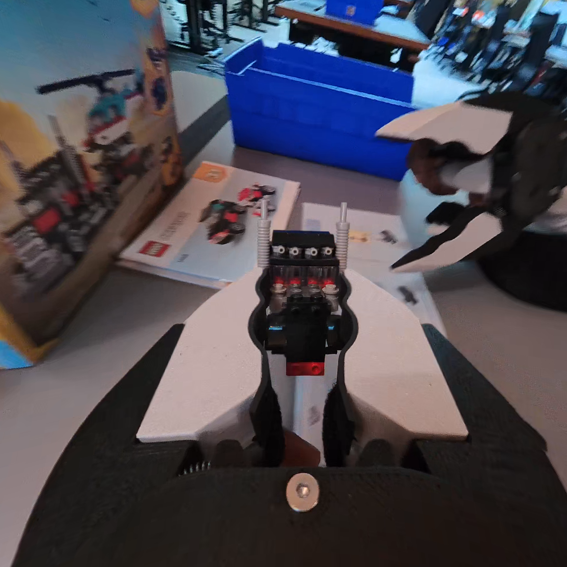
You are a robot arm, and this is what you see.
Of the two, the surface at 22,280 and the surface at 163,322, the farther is the surface at 163,322.
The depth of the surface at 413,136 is 184mm.
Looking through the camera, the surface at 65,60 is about 178mm away.
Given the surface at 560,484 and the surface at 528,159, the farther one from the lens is the surface at 528,159.
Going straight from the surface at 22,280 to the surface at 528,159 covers 335mm.
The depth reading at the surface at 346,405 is 68mm.
